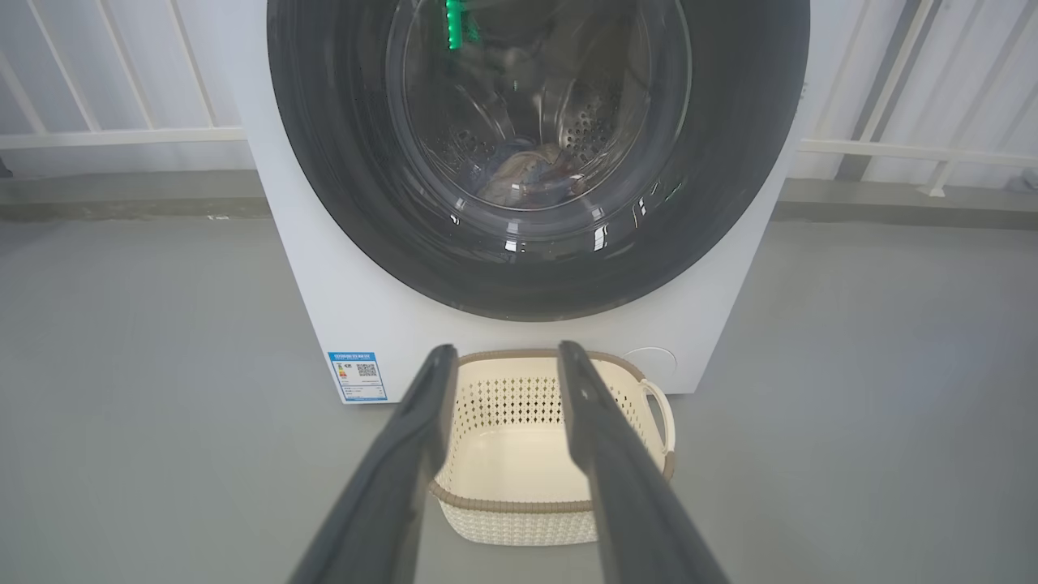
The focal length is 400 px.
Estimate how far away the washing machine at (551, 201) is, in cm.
45.9
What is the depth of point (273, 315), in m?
0.79
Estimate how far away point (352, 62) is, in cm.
35.3
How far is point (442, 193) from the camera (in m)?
0.45
